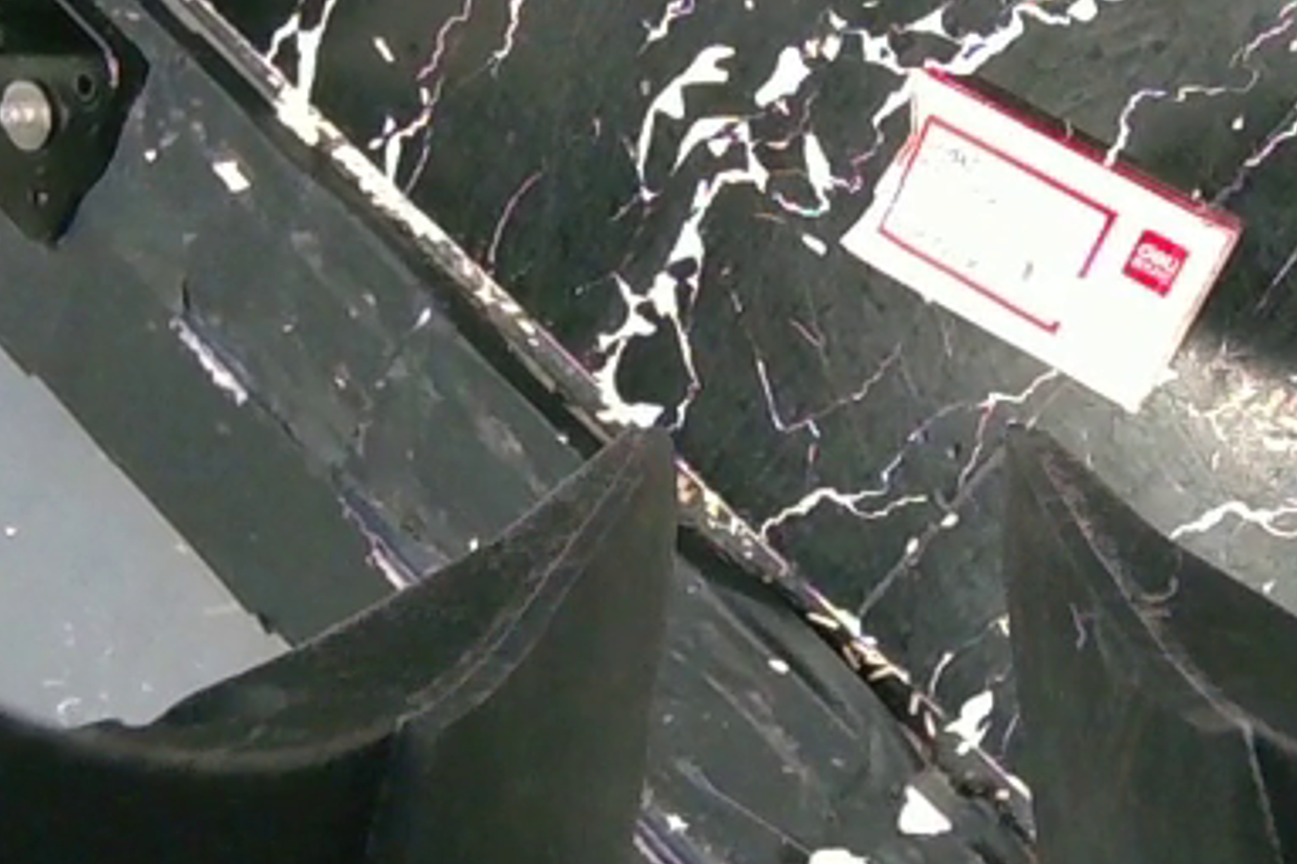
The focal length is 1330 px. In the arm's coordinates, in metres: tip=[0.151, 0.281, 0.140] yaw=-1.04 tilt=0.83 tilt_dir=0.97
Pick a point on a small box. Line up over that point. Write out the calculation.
Small box: pixel (1007, 221)
Where the gripper would land: (1093, 316)
Error right in the image ≈ -0.018 m
Error up in the image ≈ 0.017 m
Image right, in the arm's axes = (cos(yaw), sin(yaw)) = (cos(-1.04), sin(-1.04)) = (0.506, -0.862)
Image up, in the arm's axes = (-sin(yaw), cos(yaw)) = (0.862, 0.506)
Move = error right × image right + error up × image up = -0.018 × (0.506, -0.862) + 0.017 × (0.862, 0.506) = (0.006, 0.024) m
New position = tip + move = (0.151, 0.281) + (0.006, 0.024) = (0.157, 0.305) m
Distance to move = √(0.006² + 0.024²) = 0.025 m
Lined up before the move (within 0.02 m)? 0.025 ≥ 0.02, so no
